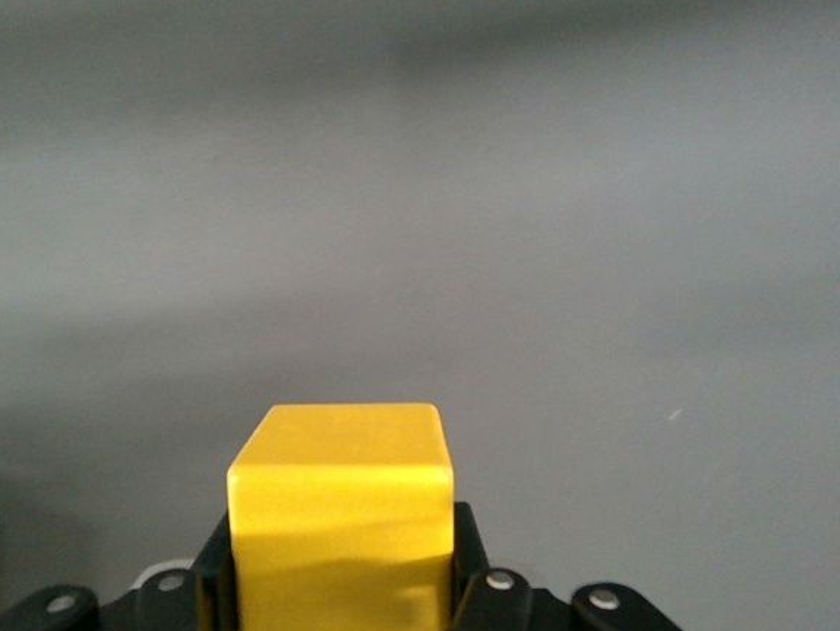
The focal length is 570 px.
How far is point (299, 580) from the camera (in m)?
0.12
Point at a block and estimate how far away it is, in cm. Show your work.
Position in the image: (340, 489)
Endpoints: (231, 535), (452, 535)
Size in pixels = 452 - 231 = 221 px
Real size ≈ 4.8 cm
Distance from the camera = focal length · real size / size in pixels = 570 · 4.8 / 221 = 12.4 cm
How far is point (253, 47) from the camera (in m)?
0.42
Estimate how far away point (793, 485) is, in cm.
50.4
